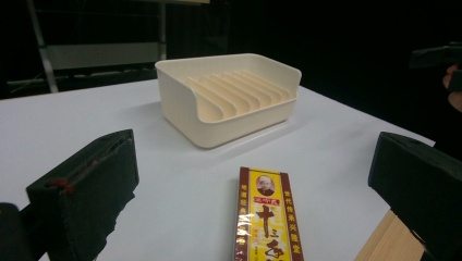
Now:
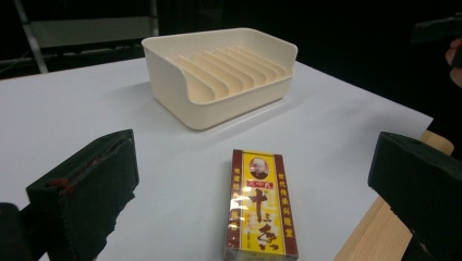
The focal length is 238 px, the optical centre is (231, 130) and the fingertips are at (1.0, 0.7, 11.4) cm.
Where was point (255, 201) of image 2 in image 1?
[262, 217]
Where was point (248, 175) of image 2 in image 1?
[255, 192]
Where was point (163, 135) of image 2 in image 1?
[172, 152]
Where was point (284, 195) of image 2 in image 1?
[291, 211]
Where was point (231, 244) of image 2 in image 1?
[239, 258]
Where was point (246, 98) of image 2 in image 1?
[253, 118]
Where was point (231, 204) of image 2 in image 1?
[238, 220]
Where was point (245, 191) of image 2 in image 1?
[252, 207]
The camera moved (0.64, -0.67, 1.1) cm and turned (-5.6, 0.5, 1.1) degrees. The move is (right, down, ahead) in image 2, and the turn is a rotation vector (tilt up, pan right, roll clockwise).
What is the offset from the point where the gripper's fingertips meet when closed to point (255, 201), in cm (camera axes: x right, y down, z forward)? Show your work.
Match in image 1: (262, 217)
Lens distortion: small
Corrected for the turn = (262, 217) rotated by (5.6, -0.5, -1.1) degrees = (260, 191)
Parallax in y = 191 - 201 = -10 px
Pixels from centre = 191 - 130 = 61 px
Depth = (focal length * move down - pixels from centre * move ahead) / parallax = (238 * (-0.67) - 61 * 1.1) / (-10) = (-159.46 - 67.1) / (-10) = -226.56 / (-10) = 22.7 cm
Right of the camera = (x - centre x) * depth / focal length = (255 - 231) * 22.7 / 238 = 2.3 cm
Down from the camera = (y - centre y) * depth / focal length = (201 - 130) * 22.7 / 238 = 6.8 cm
Offset = (right, down, depth) - fingertips = (2.3, 6.8, 22.7) - (1.0, 0.7, 11.4) = (1.3, 6.1, 11.3) cm
Between the fingers? no
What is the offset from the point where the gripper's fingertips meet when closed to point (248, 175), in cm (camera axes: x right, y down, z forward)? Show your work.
Match in image 1: (255, 192)
Lens distortion: small
Corrected for the turn = (255, 192) rotated by (5.6, -0.5, -1.1) degrees = (253, 167)
Parallax in y = 167 - 175 = -8 px, too small to triangulate
Depth by eye ~ 24.8 cm
Right of the camera = (x - centre x) * depth / focal length = (248 - 231) * 24.8 / 238 = 1.8 cm
Down from the camera = (y - centre y) * depth / focal length = (175 - 130) * 24.8 / 238 = 4.7 cm
Offset = (right, down, depth) - fingertips = (1.8, 4.7, 24.8) - (1.0, 0.7, 11.4) = (0.8, 4.0, 13.4) cm
Between the fingers? no
